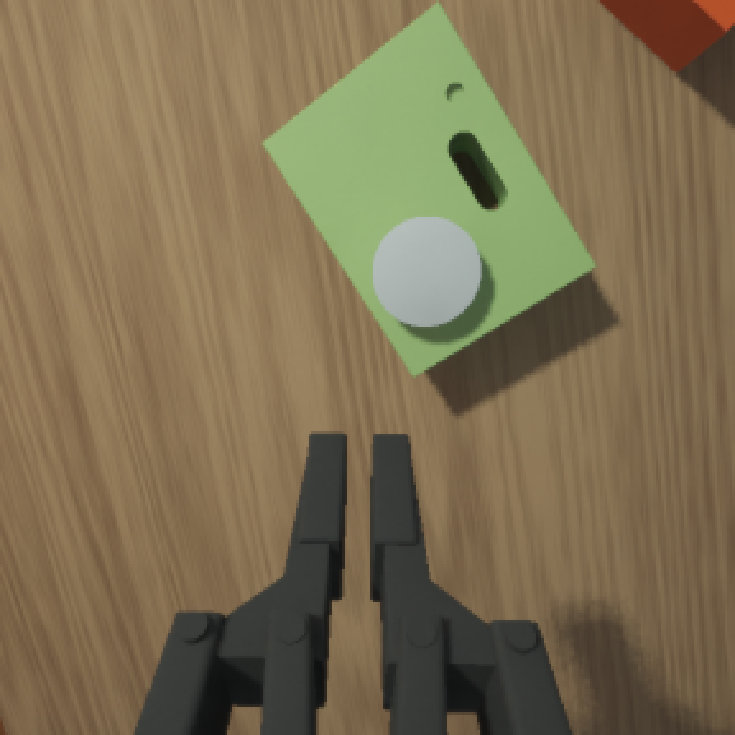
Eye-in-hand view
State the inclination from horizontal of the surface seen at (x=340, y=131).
About 0°
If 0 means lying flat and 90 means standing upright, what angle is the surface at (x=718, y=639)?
About 0°
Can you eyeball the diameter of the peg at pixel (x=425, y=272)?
About 45 mm
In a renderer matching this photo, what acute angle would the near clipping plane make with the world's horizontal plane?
About 13°
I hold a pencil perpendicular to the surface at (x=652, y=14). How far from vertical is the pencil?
About 90°
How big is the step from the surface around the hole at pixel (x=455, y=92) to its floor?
About 3 mm
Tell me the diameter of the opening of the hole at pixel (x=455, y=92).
About 8 mm
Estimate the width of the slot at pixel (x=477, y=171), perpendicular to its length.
About 13 mm
